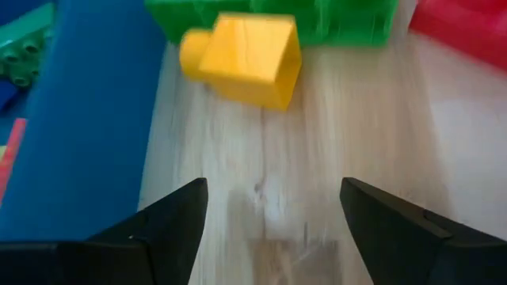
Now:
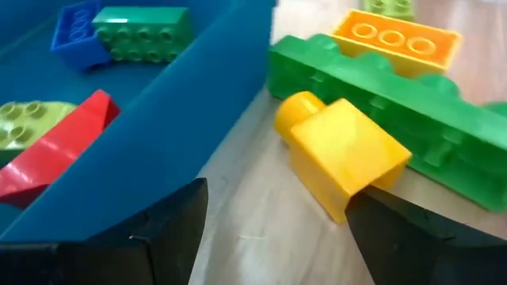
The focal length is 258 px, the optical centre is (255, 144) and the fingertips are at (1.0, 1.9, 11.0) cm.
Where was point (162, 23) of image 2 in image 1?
[40, 28]
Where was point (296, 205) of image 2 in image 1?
[236, 121]
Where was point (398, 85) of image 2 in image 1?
out of view
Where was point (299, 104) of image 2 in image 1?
[192, 41]
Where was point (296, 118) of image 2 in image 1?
[198, 56]
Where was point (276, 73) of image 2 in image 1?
[168, 21]
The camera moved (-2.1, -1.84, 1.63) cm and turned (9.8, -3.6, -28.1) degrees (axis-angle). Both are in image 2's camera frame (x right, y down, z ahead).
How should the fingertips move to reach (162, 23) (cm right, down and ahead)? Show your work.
Match in image 1: (40, 28)
Lens distortion: small, but the shift is too small to rely on once the turn is undone
Depth ≈ 16.5 cm
Right of the camera ≈ -6.0 cm
Down from the camera ≈ -7.9 cm
Offset = (right, down, depth) − fingertips = (-6.0, -7.9, 16.5) − (1.0, 1.9, 11.0) = (-7.0, -9.8, 5.5) cm
Between the fingers? no
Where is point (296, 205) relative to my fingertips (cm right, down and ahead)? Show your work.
Match in image 1: (236, 121)
Lens distortion: small
Without the rotation = (236, 121) rotated by (-9.8, 3.6, 28.1) degrees = (254, 161)
Parallax in y = 161 − 205 = -44 px
Pixels from centre = 161 − 144 = 17 px
Depth = (focal length × move down − pixels from centre × move ahead) ÷ parallax = (258 × (-1.84) − 17 × 1.63) ÷ (-44) = (-474.72 − 27.71) ÷ (-44) = -502.43 ÷ (-44) = 11.4 cm
Right of the camera = (x − centre x) × depth ÷ focal length = (296 − 255) × 11.4 ÷ 258 = 1.8 cm
Down from the camera = (y − centre y) × depth ÷ focal length = (205 − 144) × 11.4 ÷ 258 = 2.7 cm
Offset = (right, down, depth) − fingertips = (1.8, 2.7, 11.4) − (1.0, 1.9, 11.0) = (0.8, 0.8, 0.4) cm
Between the fingers? yes
